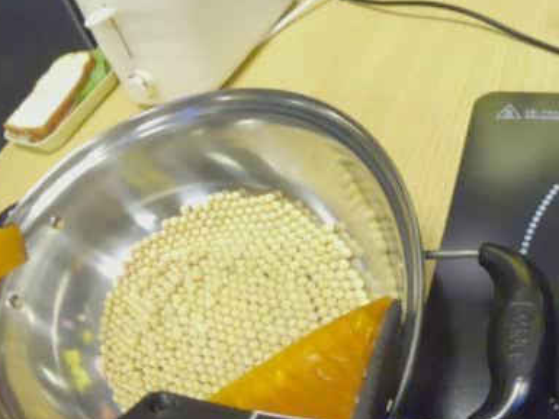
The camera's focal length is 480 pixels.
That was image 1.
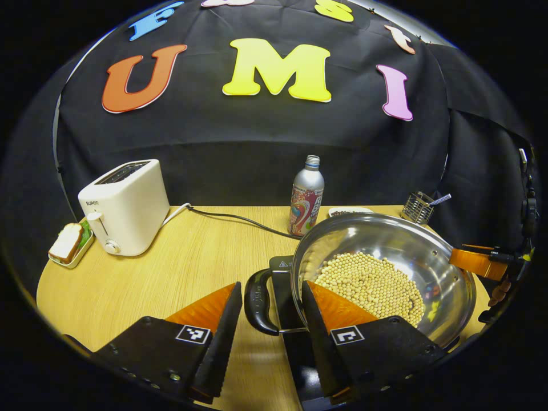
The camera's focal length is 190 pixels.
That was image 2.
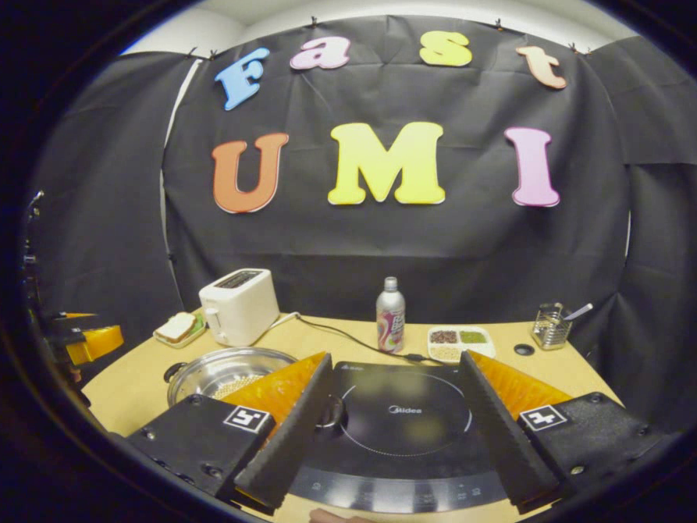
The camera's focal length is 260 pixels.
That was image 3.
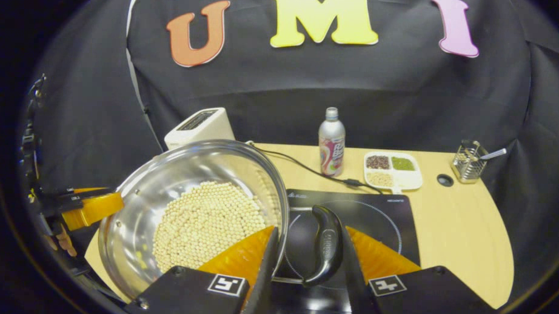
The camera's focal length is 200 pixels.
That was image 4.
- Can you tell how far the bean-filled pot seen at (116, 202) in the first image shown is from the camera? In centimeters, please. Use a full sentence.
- The camera is 30.3 cm from the bean-filled pot seen at (116, 202) in the first image shown.
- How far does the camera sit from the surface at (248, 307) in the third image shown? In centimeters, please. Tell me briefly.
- Roughly 59.7 cm.
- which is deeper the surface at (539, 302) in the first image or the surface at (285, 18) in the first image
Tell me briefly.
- The surface at (285, 18) in the first image, by depth.
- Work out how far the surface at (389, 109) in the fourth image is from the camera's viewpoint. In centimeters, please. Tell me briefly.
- That's 59.3 cm.
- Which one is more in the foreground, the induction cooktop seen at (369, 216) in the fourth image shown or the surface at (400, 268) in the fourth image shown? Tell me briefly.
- the surface at (400, 268) in the fourth image shown
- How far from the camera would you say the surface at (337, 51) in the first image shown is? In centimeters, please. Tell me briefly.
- Close to 42.3 cm.
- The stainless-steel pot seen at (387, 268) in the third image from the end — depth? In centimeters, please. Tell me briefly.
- It's roughly 22.3 cm from the lens.
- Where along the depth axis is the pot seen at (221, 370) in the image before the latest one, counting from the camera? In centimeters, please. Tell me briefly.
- About 41.9 cm from the camera.
